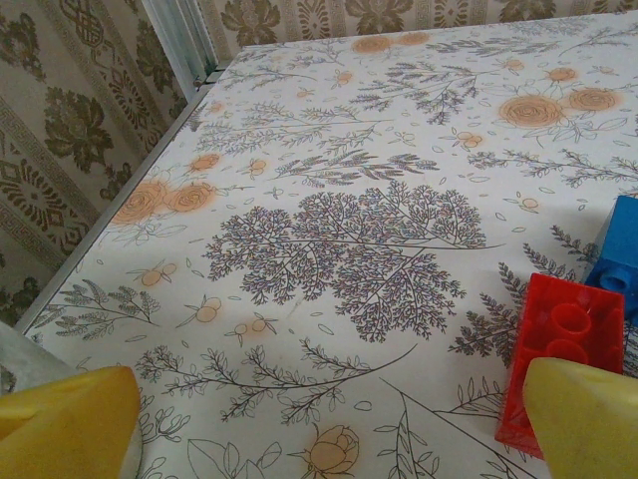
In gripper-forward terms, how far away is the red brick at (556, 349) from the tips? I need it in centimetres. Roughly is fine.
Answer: 4 cm
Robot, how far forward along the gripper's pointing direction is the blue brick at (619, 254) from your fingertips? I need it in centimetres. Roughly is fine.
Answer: 6 cm
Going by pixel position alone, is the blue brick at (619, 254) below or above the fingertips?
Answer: above
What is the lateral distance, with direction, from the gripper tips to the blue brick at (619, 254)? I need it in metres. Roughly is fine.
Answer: 0.11 m right
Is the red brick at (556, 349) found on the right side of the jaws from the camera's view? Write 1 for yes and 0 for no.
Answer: 1
